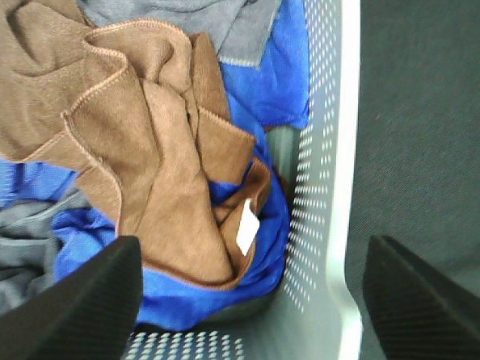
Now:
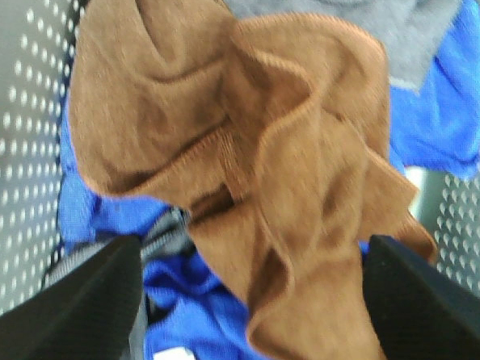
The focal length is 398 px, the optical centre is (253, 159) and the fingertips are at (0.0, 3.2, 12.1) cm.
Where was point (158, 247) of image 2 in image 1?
[66, 203]
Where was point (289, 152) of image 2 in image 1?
[105, 106]
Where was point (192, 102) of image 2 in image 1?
[60, 89]
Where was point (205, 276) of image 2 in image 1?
[96, 217]
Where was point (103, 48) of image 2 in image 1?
out of view
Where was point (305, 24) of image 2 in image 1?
[139, 26]
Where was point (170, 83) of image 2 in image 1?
[40, 77]
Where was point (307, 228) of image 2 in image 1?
[135, 160]
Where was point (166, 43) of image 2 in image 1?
[38, 51]
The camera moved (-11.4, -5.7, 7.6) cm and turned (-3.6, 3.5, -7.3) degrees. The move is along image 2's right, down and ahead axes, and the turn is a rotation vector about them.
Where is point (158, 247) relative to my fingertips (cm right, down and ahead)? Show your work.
In image 1: (66, 203)
Lens distortion: small
Without the rotation = (66, 203) rotated by (3.6, -3.5, 7.3) degrees = (33, 153)
Shift in x = 33 - 158 = -125 px
Pixels from centre = 33 - 253 = -220 px
Depth = (focal length * move right - pixels from centre * move ahead) / shift = (398 * (-11.4) - (-220) * 7.6) / (-125) = (-4537.2 - (-1672)) / (-125) = -2865.2 / (-125) = 22.9 cm
Right of the camera = (x - centre x) * depth / focal length = (158 - 253) * 22.9 / 398 = -5.5 cm
Down from the camera = (y - centre y) * depth / focal length = (247 - 159) * 22.9 / 398 = 5.1 cm
From the fingertips = (right, down, depth) - fingertips = (-5.5, 5.1, 22.9) - (0.0, 3.2, 12.1) = (-5.5, 1.9, 10.8) cm
Is that point where the fingertips would close? no
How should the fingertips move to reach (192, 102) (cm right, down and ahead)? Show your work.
In image 1: (60, 89)
Lens distortion: small
Without the rotation = (60, 89) rotated by (3.6, -3.5, 7.3) degrees = (39, 33)
Shift in x = 39 - 192 = -153 px
Pixels from centre = 39 - 253 = -214 px
Depth = (focal length * move right - pixels from centre * move ahead) / shift = (398 * (-11.4) - (-214) * 7.6) / (-153) = (-4537.2 - (-1626.4)) / (-153) = -2910.8 / (-153) = 19.0 cm
Right of the camera = (x - centre x) * depth / focal length = (192 - 253) * 19.0 / 398 = -2.9 cm
Down from the camera = (y - centre y) * depth / focal length = (102 - 159) * 19.0 / 398 = -2.7 cm
From the fingertips = (right, down, depth) - fingertips = (-2.9, -2.7, 19.0) - (0.0, 3.2, 12.1) = (-2.9, -5.9, 6.9) cm
Is that point where the fingertips would close? no
